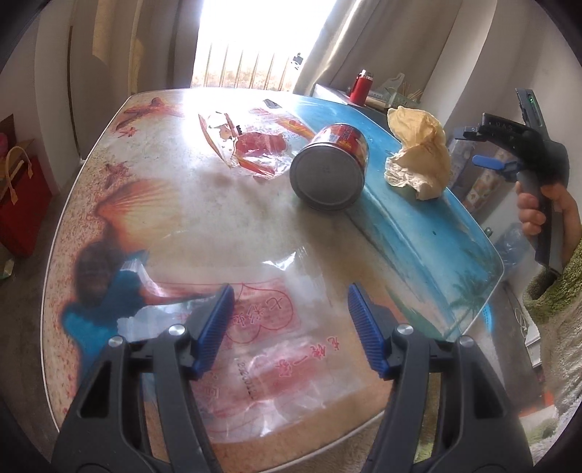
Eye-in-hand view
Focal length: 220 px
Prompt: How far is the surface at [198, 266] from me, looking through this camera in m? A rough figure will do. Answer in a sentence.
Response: The surface at [198, 266] sits about 0.14 metres away.

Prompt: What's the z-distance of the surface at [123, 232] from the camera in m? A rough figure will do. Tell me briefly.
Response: About 0.14 metres from the camera.

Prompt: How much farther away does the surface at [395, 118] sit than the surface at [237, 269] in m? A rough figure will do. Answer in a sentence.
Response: Depth difference is 0.16 metres.

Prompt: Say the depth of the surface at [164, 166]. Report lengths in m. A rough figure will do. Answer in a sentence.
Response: Its depth is about 0.19 metres.

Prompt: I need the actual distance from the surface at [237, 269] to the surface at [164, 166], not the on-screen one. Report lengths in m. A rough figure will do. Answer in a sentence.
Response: I'd say 0.14 metres.

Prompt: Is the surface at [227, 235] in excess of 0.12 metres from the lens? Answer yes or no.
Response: Yes

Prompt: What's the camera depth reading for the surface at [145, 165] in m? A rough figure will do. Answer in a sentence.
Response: It's about 0.19 metres away.

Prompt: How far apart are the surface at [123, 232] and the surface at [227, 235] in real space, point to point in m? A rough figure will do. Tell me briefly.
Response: Estimated: 0.09 metres.

